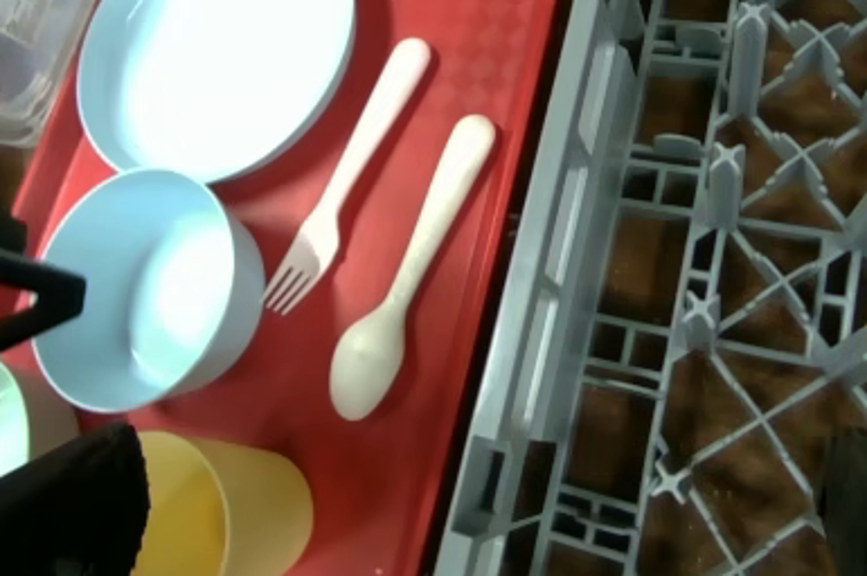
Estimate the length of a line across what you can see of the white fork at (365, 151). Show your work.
Physical size ≈ 15.7 cm
Opposite edges: (280, 311), (423, 43)
Size in pixels = sqrt((423 - 280)^2 + (311 - 43)^2) = 304 px
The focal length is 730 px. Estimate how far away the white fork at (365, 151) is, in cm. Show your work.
Depth = focal length * physical size / size in pixels = 730 * 15.7 / 304 = 37.7 cm
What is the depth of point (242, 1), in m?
0.443
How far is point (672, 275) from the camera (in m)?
0.316
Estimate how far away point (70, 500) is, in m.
0.078
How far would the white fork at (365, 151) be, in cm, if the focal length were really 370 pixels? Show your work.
Depth = focal length * physical size / size in pixels = 370 * 15.7 / 304 = 19.1 cm
